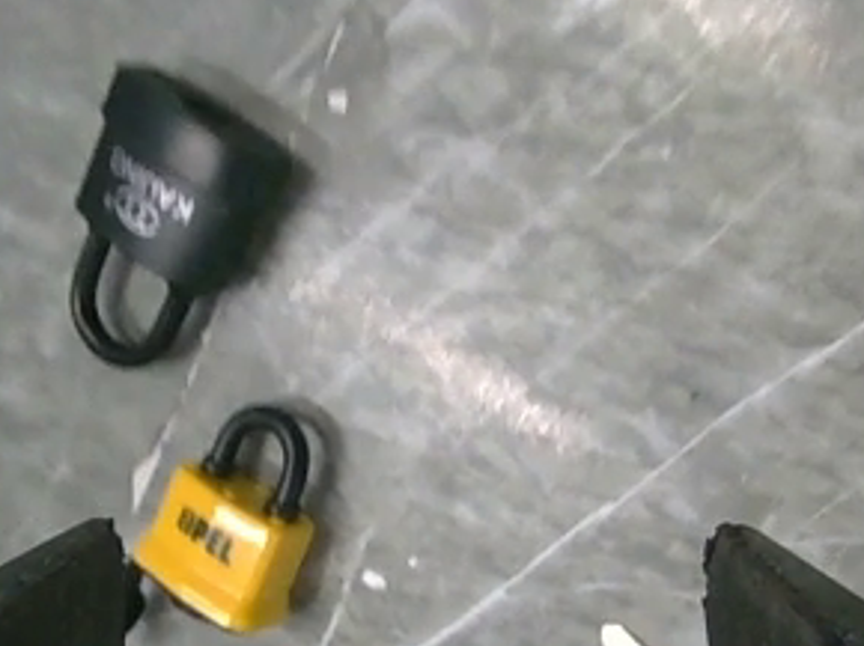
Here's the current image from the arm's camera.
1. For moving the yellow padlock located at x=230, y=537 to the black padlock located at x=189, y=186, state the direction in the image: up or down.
Up
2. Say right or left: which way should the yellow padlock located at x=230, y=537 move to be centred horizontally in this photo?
Right
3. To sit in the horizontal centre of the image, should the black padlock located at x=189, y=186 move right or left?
Right
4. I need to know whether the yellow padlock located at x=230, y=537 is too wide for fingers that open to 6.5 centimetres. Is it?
Nope
